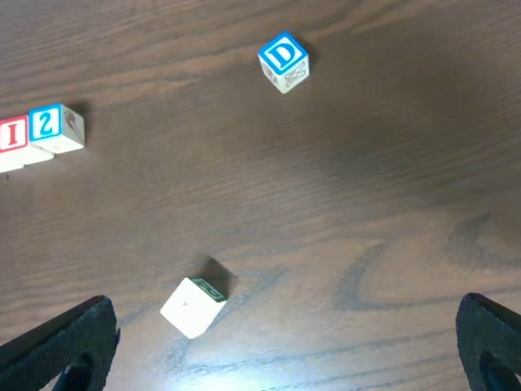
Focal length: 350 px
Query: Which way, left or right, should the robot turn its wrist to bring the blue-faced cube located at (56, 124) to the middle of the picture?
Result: Left
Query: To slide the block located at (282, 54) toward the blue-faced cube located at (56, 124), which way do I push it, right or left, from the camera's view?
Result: Left
